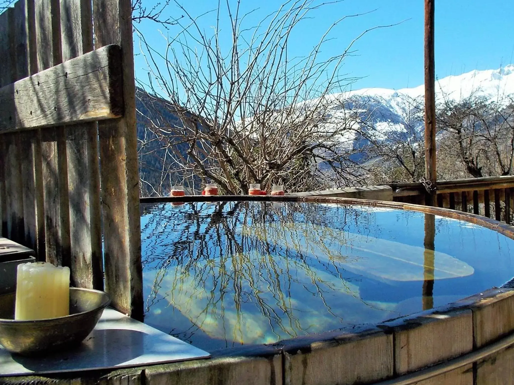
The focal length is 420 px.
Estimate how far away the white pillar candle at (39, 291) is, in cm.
77.7
